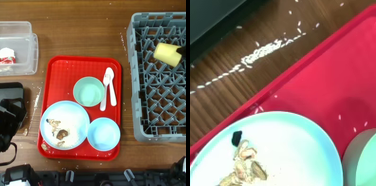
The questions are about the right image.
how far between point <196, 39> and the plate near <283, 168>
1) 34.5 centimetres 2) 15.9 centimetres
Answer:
2
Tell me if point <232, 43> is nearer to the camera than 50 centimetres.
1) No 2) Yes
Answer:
2
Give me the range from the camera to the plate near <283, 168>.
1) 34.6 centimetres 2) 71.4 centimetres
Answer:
1
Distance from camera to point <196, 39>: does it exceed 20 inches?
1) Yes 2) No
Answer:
2
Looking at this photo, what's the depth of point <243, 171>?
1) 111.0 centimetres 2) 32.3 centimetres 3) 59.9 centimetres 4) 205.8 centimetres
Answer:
2
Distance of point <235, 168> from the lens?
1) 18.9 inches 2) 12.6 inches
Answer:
2
